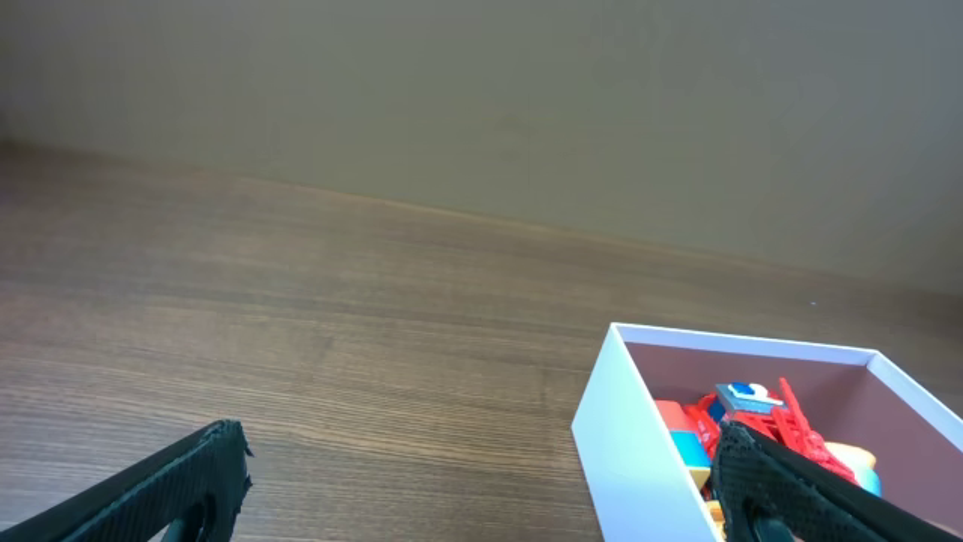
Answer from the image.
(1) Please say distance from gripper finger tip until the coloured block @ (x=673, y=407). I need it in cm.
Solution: 23.8 cm
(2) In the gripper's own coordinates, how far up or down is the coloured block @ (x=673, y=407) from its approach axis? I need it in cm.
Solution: 13.2 cm down
